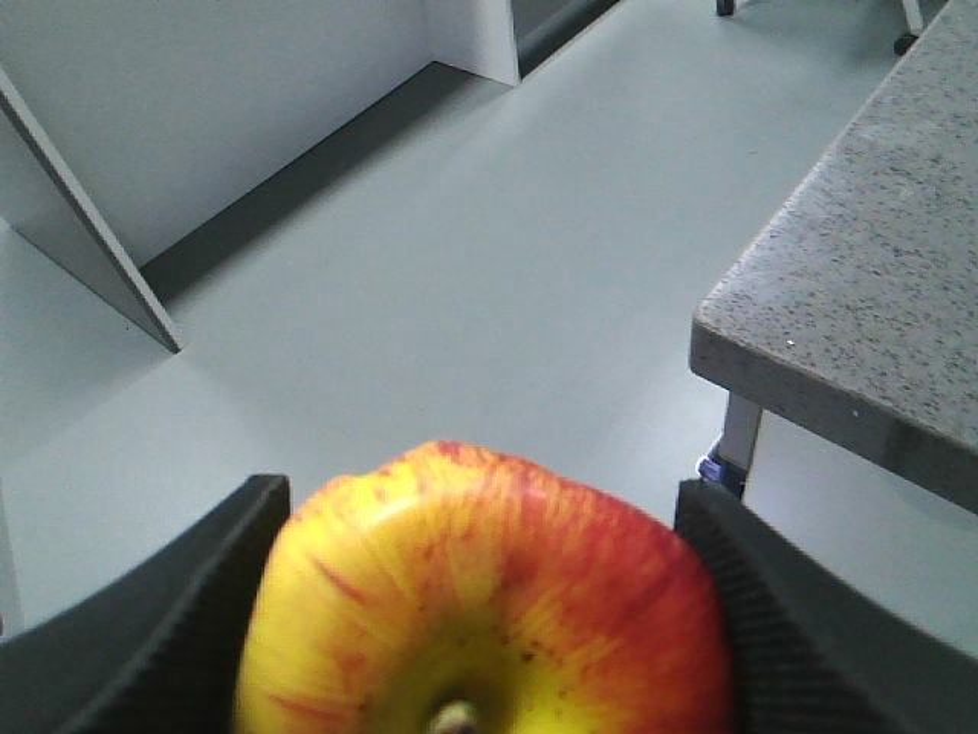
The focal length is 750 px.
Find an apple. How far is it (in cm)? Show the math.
Pixel: (460, 589)
Endpoints: (260, 587), (712, 587)
Span in the image = 712 − 260 = 452 px
Actual span ≈ 5.1 cm
Distance = focal length × actual span / span in the image = 750 × 5.1 / 452 = 8.5 cm
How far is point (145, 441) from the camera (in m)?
1.436
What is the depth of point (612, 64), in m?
2.074
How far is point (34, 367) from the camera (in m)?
1.608
